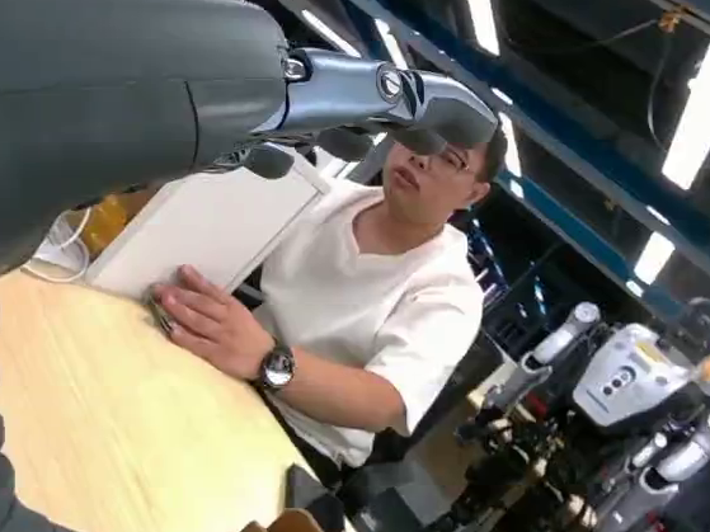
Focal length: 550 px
Quick one: depth of the spot at pixel (353, 329)?
(A) 95 cm (B) 196 cm
Answer: A
How far is the spot at pixel (639, 458) from where the picture was taken?
(A) 176 cm (B) 97 cm
Answer: A
What's the camera's distance to the spot at pixel (415, 351)?
(A) 87 cm (B) 133 cm
Answer: A
How far away does the spot at pixel (563, 453) sit from the point where this was shot?
(A) 194 cm (B) 368 cm
Answer: A
Which is closest to the camera between the spot at pixel (706, 235) and the spot at pixel (193, 339)?
(A) the spot at pixel (706, 235) (B) the spot at pixel (193, 339)
Answer: B
What's the distance to the spot at pixel (685, 380) from the camera position?
(A) 103 cm (B) 179 cm
Answer: B
Measure the spot at pixel (639, 458) to the spot at pixel (685, 380), straight line.
(A) 30 cm (B) 14 cm
Answer: A
